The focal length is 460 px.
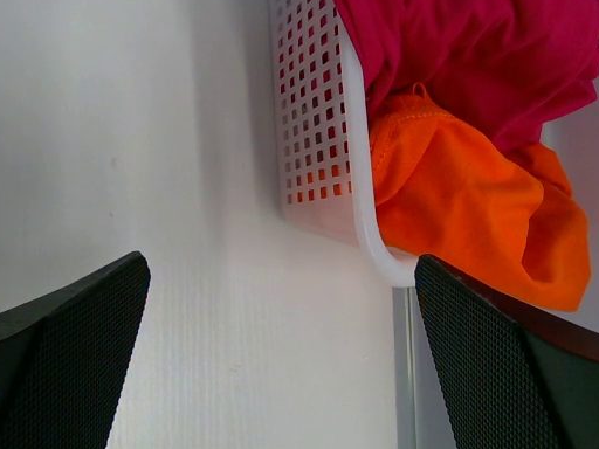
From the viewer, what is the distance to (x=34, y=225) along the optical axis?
217 millimetres

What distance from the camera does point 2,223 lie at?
8.19 inches

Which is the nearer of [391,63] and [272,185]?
[391,63]

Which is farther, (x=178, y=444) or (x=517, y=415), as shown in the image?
(x=178, y=444)

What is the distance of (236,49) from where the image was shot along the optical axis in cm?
30.0

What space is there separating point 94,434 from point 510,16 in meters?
0.26

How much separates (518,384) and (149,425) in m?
0.22

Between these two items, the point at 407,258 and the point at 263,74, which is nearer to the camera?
the point at 407,258

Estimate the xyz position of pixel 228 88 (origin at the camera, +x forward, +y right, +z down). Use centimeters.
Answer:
(29.5, -4.6, -8.9)

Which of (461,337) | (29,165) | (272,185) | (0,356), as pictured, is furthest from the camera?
(272,185)

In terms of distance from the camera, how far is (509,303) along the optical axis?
0.10 m

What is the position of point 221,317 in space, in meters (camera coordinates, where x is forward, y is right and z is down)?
(0.284, -0.048, 0.057)

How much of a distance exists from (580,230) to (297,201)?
0.20m

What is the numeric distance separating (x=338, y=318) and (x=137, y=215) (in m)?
0.17

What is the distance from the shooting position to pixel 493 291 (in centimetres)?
11.3

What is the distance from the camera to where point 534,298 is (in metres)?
0.27

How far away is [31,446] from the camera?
8.4 cm

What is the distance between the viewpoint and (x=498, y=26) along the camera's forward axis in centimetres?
24.3

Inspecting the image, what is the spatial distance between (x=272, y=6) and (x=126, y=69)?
0.12 meters

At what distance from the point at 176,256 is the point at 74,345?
0.17 m

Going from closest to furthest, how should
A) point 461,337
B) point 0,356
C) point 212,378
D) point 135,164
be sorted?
point 0,356 < point 461,337 < point 135,164 < point 212,378

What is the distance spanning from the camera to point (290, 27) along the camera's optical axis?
0.28 meters

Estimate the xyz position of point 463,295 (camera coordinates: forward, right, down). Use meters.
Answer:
(0.112, 0.040, 0.017)
